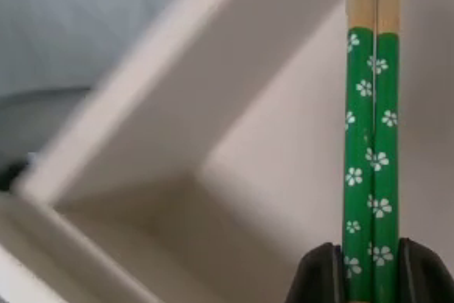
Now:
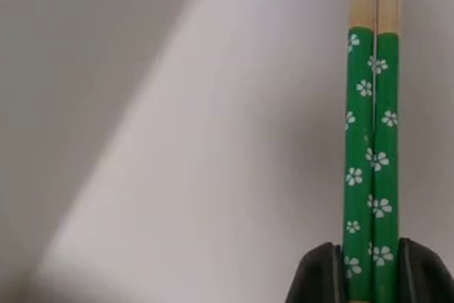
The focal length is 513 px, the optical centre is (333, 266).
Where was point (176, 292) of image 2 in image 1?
[294, 200]
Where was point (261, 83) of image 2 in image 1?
hidden
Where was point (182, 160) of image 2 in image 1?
[319, 103]
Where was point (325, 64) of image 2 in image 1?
[439, 52]
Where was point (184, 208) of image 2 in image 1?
[313, 139]
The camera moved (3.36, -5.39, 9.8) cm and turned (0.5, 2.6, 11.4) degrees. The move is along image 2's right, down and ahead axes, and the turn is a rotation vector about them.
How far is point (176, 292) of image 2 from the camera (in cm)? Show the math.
Same point in image 1: (294, 200)
Lens distortion: small
Without the rotation = (294, 200) rotated by (-0.5, -2.6, -11.4) degrees = (259, 216)
Parallax in x = 259 - 176 = 83 px
Pixels from centre = 259 - 333 = -74 px
Depth = (focal length · move right - pixels from centre · move ahead) / parallax = (513 · 3.36 - (-74) · 9.8) / 83 = (1723.68 - (-725.2)) / 83 = 2448.88 / 83 = 29.5 cm
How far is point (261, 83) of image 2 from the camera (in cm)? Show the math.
Same point in image 1: hidden, so can't triangulate
Depth ≈ 29.0 cm
